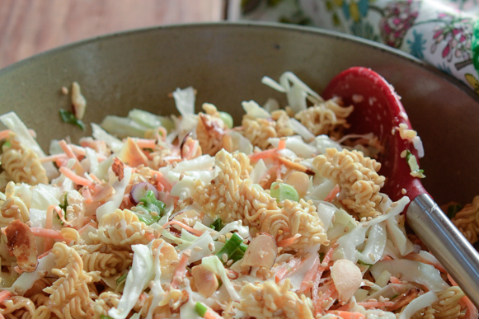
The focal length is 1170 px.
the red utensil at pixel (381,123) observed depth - 24 inches.
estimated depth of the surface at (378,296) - 21 inches.
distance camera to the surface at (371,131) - 24 inches.
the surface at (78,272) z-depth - 21 inches.
